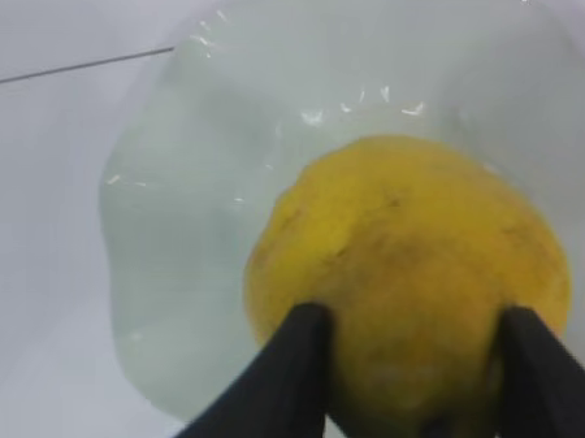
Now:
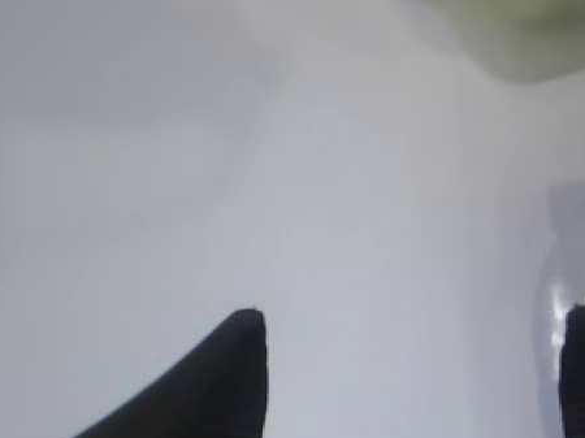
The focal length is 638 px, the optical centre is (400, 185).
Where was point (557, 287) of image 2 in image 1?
out of view
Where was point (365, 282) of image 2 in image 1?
out of view
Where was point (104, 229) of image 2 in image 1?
out of view
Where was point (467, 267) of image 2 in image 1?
out of view
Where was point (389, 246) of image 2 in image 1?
out of view
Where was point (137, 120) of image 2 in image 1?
out of view
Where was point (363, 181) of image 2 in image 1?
out of view
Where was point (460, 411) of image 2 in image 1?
out of view
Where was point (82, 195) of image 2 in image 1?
out of view
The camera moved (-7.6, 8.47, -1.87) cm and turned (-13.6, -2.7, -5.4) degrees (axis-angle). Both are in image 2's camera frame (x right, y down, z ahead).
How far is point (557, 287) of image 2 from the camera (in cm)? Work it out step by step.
In image 1: out of view, so can't triangulate
Depth by eye ≈ 32.1 cm
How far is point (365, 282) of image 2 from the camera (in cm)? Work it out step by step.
In image 1: out of view, so can't triangulate
Depth by eye ≈ 32.8 cm
